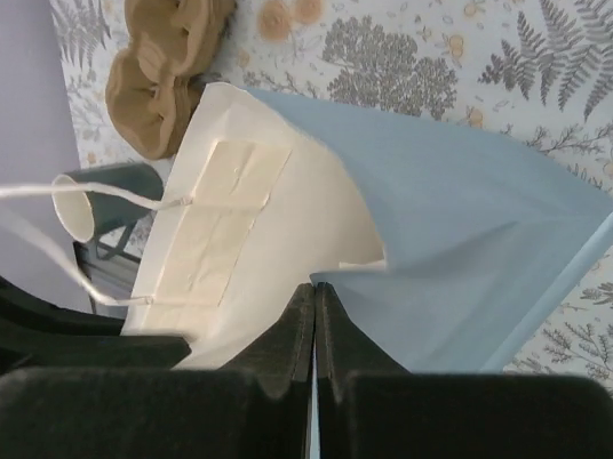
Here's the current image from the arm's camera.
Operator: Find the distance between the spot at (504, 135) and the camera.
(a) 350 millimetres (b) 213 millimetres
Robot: a
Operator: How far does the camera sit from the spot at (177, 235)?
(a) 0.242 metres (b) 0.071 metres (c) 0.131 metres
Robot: a
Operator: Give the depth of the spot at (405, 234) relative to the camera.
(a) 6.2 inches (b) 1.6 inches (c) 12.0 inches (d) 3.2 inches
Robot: a
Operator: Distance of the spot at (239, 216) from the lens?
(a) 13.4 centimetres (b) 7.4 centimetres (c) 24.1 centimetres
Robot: c
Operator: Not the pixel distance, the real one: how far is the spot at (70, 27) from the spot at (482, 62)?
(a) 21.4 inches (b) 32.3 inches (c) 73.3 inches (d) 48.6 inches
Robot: a
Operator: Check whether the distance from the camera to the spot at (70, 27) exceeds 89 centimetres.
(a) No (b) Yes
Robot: a
